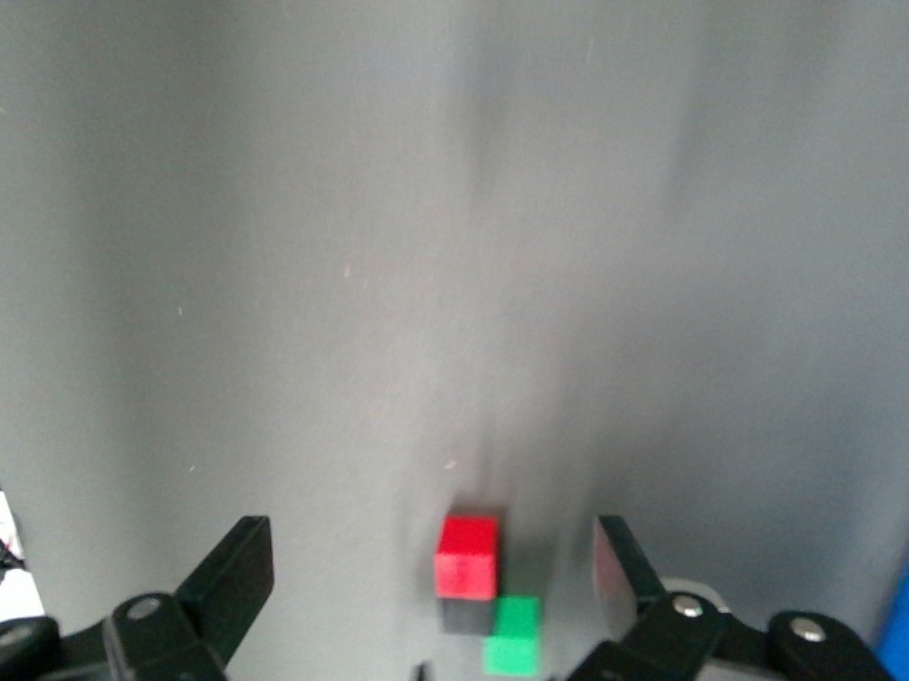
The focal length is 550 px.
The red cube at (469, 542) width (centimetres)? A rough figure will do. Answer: Around 4 centimetres, I'd say.
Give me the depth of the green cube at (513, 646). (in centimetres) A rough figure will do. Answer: Approximately 35 centimetres.
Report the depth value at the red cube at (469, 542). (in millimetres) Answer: Looks like 336 millimetres.
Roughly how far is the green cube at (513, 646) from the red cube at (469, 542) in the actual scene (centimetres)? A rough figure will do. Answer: Just about 8 centimetres.
